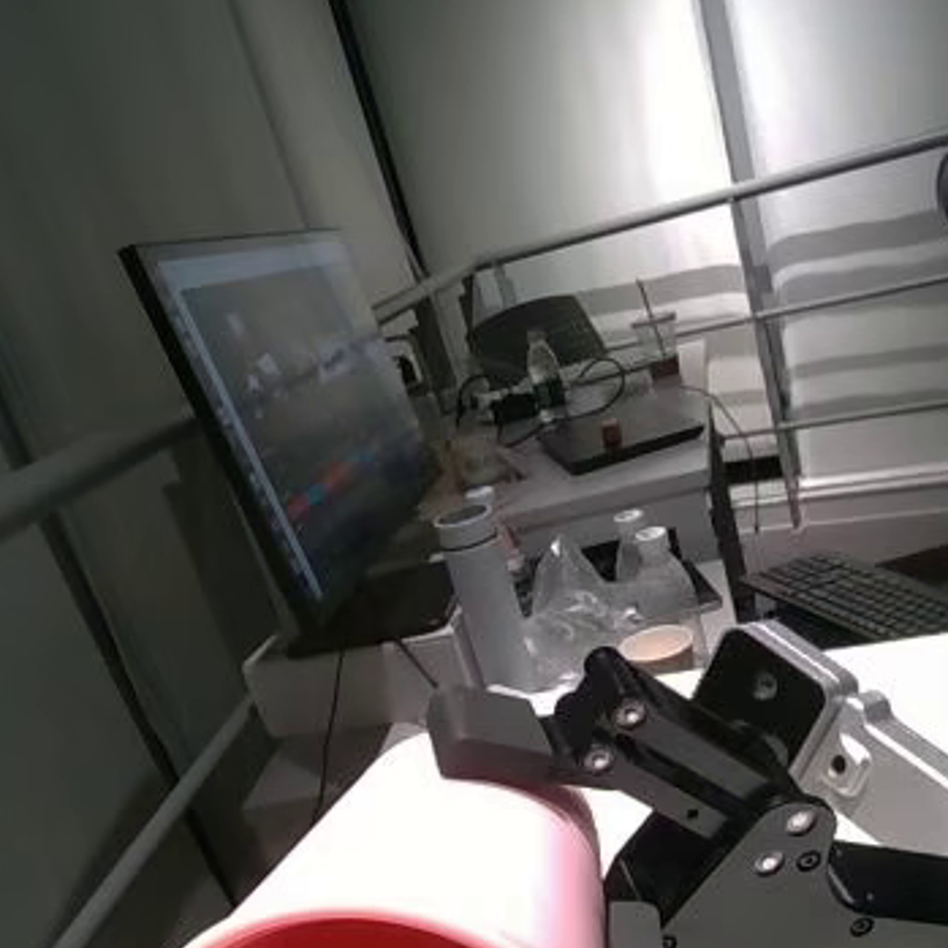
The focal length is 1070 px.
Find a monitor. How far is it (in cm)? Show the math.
Position in the image: (267, 330)
Edge pixels: (227, 239), (377, 556)
Apparent size = √((377 − 227)² + (556 − 239)²) = 351 px
Real size ≈ 36.4 cm
Distance = focal length × real size / apparent size = 1070 × 36.4 / 351 = 111.0 cm
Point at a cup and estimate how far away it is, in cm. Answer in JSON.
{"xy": [435, 900], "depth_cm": 13.6}
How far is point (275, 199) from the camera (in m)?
2.186
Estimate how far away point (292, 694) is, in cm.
125.1
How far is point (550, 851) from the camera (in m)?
0.169
